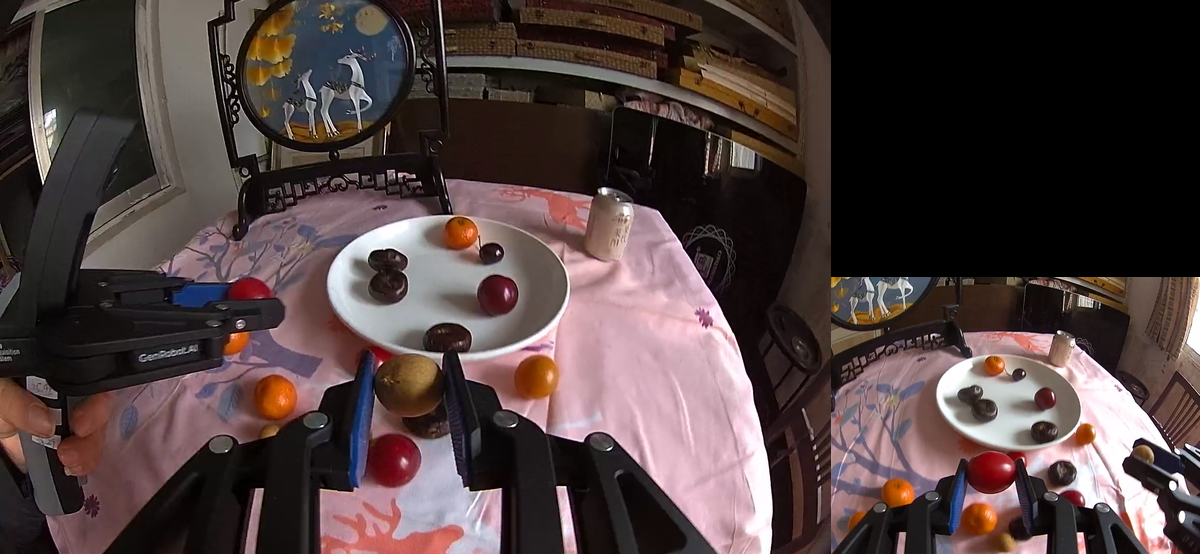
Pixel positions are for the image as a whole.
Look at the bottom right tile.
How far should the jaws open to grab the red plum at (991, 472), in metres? 0.032 meters
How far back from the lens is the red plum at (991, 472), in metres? 0.105 meters
